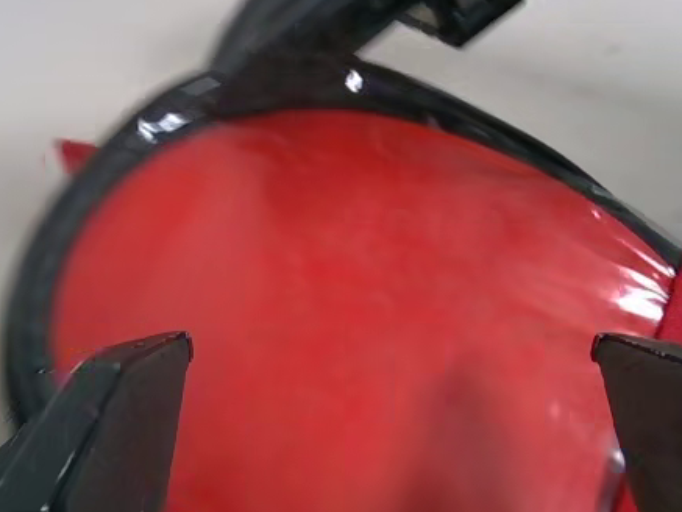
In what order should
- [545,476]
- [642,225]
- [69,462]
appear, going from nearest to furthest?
[69,462] < [545,476] < [642,225]

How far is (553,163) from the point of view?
201mm

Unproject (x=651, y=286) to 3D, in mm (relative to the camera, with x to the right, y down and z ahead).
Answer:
(89, 9, 175)

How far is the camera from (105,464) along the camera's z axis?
2.60 inches

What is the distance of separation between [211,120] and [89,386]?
122 mm

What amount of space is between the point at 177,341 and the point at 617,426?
0.238 ft

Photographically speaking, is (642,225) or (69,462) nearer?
(69,462)

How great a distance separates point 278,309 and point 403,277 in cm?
3.7

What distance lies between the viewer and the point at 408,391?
0.463 feet

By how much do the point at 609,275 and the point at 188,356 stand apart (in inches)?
5.14

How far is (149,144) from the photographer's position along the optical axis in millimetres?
166

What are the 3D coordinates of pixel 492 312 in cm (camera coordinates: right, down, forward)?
(4.1, 1.6, 16.4)

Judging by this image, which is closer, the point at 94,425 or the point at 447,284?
the point at 94,425

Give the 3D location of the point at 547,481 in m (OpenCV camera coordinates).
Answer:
(0.044, 0.049, 0.129)

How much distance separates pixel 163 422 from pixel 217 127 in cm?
11.3

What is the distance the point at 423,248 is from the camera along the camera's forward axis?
0.579 ft

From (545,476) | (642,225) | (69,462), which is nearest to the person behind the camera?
(69,462)

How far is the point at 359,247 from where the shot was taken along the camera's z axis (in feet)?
0.561

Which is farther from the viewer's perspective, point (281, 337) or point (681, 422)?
point (281, 337)

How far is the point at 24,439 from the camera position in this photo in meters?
0.065

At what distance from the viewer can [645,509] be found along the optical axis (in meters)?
0.086

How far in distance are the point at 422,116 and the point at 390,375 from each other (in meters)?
0.093

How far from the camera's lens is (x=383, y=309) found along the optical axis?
0.518 ft
